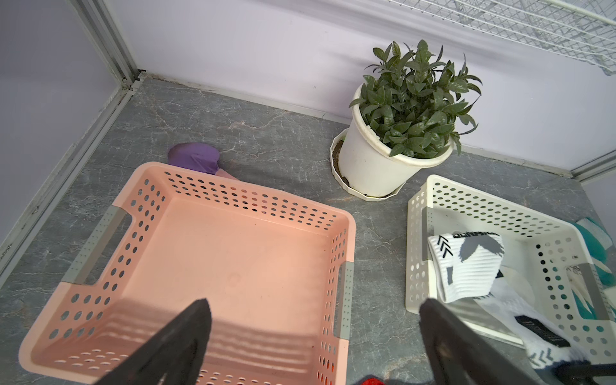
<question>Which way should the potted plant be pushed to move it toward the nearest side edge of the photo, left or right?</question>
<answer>right</answer>
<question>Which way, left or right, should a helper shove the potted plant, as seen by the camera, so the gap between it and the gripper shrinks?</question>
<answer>left</answer>
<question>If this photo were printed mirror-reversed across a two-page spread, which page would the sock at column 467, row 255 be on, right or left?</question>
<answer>left</answer>
